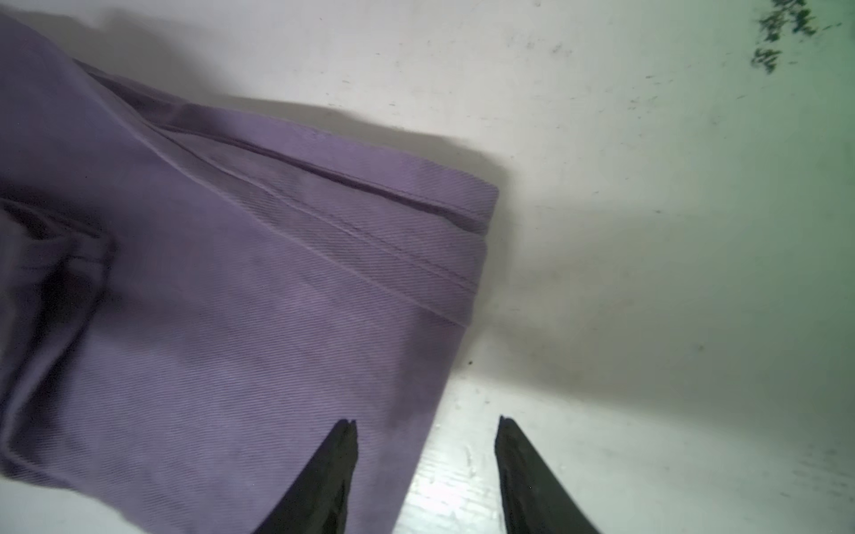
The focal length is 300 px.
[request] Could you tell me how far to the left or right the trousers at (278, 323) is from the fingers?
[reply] left 6.9 cm
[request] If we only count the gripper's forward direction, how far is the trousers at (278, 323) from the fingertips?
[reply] approximately 5.0 cm
